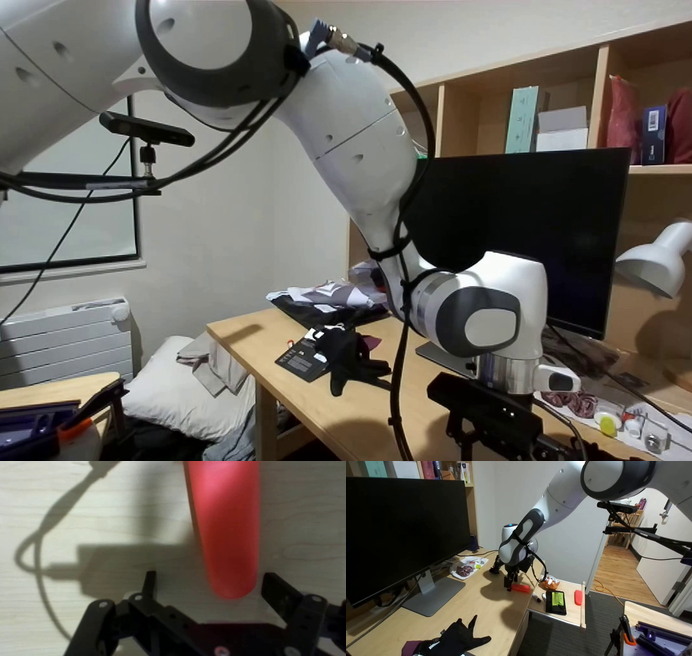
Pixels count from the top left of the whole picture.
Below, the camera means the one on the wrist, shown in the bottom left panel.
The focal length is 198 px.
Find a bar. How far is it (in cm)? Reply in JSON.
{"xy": [229, 528], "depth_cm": 12.4}
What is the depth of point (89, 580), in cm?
16.3
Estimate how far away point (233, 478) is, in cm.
11.4
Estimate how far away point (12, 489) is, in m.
0.14
